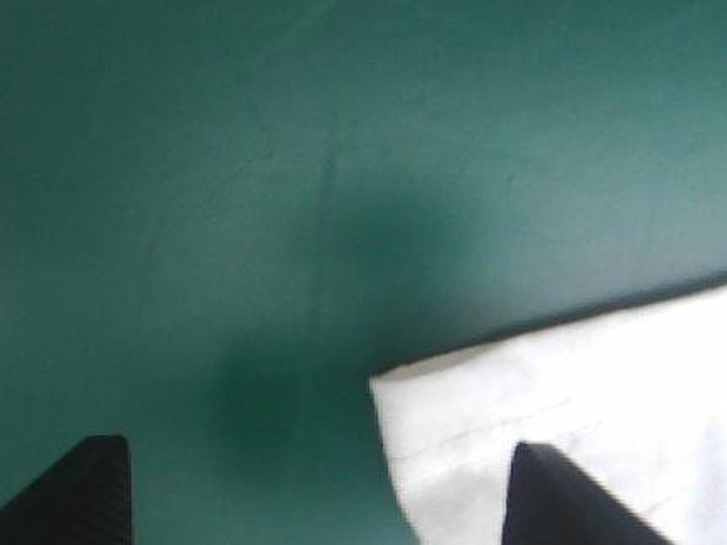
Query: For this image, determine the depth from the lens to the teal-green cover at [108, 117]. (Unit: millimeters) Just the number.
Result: 159
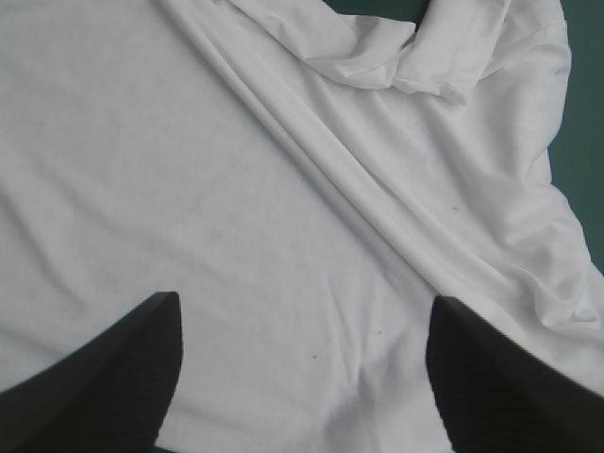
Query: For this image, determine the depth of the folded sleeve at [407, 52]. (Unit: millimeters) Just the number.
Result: 375
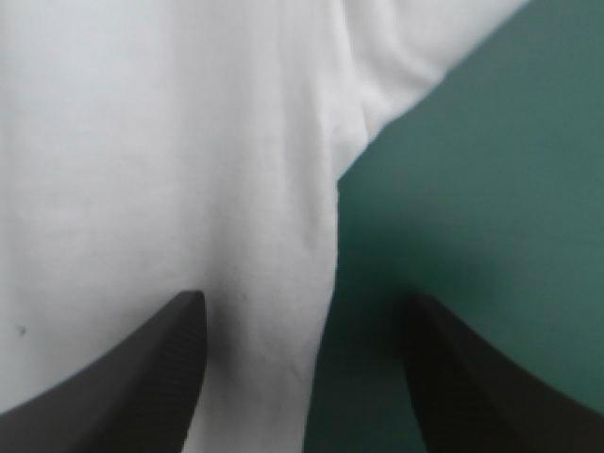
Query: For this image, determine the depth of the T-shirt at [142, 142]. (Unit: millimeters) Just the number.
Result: 116
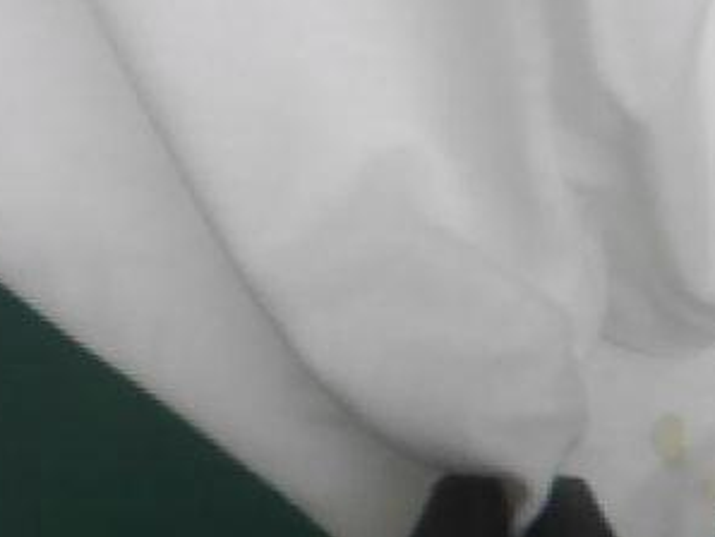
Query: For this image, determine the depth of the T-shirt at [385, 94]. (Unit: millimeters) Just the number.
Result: 131
